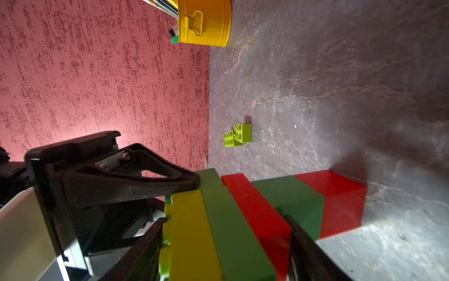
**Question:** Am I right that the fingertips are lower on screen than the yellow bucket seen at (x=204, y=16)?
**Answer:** Yes.

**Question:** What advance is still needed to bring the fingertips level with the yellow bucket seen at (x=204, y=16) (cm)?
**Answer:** 34.1 cm forward.

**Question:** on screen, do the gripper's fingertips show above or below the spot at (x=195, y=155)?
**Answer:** The gripper's fingertips appear below the spot at (x=195, y=155) in the shot.

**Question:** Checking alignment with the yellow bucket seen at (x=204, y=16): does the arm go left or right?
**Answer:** It's left for the yellow bucket seen at (x=204, y=16).

